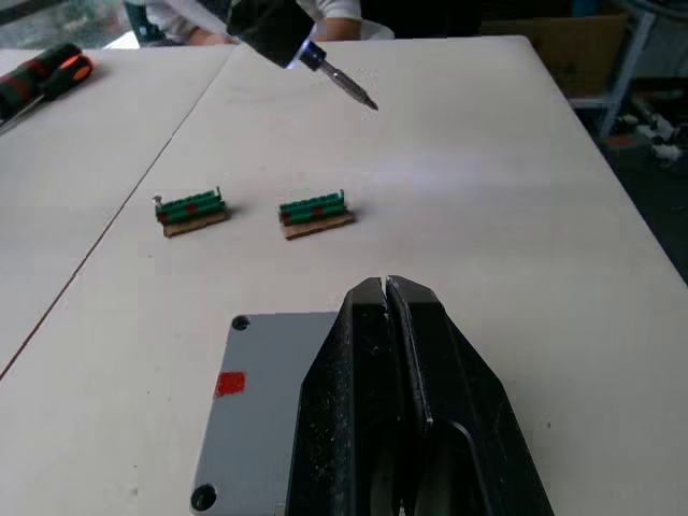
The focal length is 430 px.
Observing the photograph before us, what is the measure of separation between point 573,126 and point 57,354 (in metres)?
0.44

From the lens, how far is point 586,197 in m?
0.32

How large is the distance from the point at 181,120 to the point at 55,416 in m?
0.32

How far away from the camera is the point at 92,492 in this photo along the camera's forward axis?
0.629ft

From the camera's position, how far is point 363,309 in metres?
0.07

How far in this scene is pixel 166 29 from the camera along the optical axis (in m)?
0.90

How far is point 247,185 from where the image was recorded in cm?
34.9

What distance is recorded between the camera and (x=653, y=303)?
246mm

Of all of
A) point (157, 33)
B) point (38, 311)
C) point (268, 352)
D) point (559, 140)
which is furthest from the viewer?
point (157, 33)

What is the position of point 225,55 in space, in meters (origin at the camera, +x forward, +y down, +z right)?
(0.558, -0.269, -0.158)

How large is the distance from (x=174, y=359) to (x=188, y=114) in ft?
1.00

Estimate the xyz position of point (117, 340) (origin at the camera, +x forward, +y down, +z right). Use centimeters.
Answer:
(25.0, 4.9, -13.5)

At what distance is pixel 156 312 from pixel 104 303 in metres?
0.04

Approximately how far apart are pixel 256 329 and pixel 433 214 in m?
0.17

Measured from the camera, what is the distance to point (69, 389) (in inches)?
9.03

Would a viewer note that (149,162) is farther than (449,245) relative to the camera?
Yes

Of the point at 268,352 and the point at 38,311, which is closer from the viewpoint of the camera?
the point at 268,352

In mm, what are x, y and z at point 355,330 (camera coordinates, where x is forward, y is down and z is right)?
(70, 12, 2)

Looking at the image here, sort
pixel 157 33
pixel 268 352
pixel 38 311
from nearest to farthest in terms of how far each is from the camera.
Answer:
pixel 268 352
pixel 38 311
pixel 157 33

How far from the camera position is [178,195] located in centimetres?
34.7

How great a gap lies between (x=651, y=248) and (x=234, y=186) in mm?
307

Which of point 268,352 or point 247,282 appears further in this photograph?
point 247,282

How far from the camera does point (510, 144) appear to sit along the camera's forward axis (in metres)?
0.37
